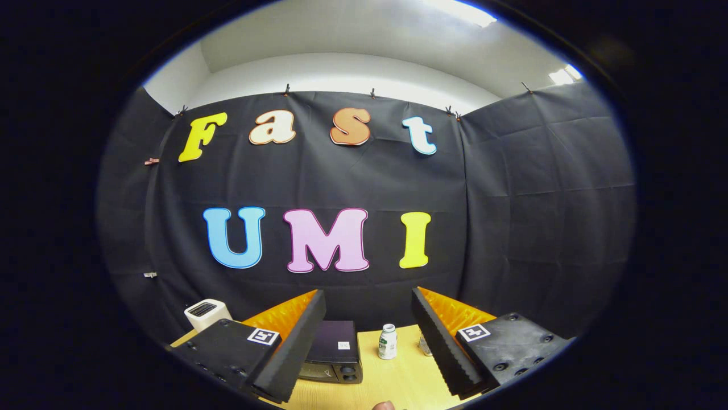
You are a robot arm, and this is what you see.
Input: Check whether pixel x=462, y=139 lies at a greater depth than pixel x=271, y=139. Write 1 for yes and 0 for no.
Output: 1
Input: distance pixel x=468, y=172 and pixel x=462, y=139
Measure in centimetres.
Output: Looks like 29.4 cm.
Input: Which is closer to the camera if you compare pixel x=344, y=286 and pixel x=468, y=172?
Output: Pixel x=344, y=286.
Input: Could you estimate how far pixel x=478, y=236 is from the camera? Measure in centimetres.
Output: Roughly 93.3 cm.
